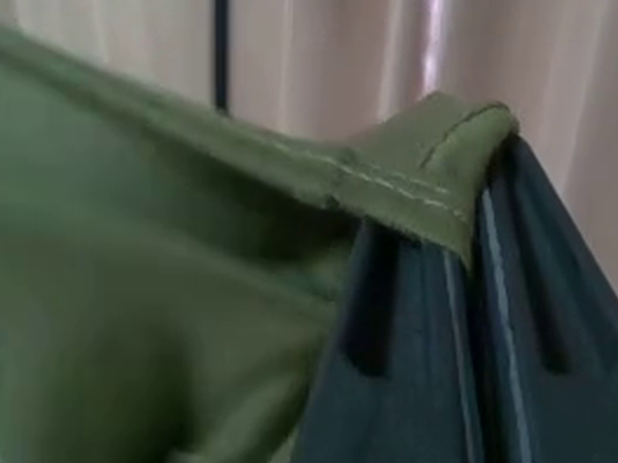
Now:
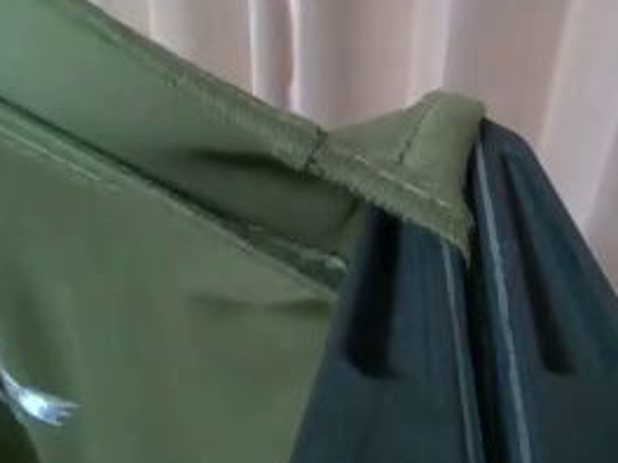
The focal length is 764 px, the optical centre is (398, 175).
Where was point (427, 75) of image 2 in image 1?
hidden
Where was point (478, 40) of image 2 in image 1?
[595, 169]
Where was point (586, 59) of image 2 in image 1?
out of view
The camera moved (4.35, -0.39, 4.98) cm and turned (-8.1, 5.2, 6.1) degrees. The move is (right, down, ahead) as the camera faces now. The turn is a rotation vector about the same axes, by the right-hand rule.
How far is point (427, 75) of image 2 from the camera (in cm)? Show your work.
Same point in image 1: hidden, so can't triangulate
Estimated depth ≈ 78.4 cm
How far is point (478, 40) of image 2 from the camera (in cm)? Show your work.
Same point in image 1: (595, 169)
Lens distortion: small
Without the rotation = (595, 169) rotated by (8.1, -5.2, -6.1) degrees = (517, 44)
Parallax in x = 517 − 478 = 39 px
Pixels from centre = 517 − 398 = 119 px
Depth = (focal length × move right − pixels from centre × move ahead) ÷ parallax = (764 × 4.35 − 119 × 4.98) ÷ 39 = (3323.4 − 592.62) ÷ 39 = 2730.78 ÷ 39 = 70.0 cm
